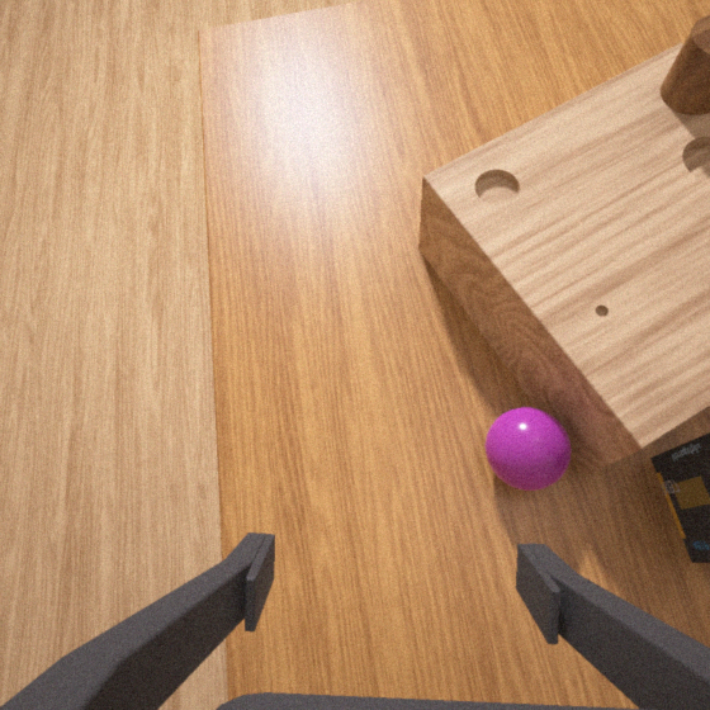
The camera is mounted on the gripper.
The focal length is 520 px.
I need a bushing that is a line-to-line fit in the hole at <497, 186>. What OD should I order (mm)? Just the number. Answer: 24
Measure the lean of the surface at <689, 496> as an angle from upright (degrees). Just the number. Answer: 0
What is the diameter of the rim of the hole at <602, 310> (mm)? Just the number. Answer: 6
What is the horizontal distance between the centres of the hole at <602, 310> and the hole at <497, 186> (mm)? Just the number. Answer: 86
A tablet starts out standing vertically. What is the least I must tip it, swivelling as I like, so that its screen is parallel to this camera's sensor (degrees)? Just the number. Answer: 68
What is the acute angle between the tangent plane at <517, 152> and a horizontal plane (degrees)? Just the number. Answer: 0
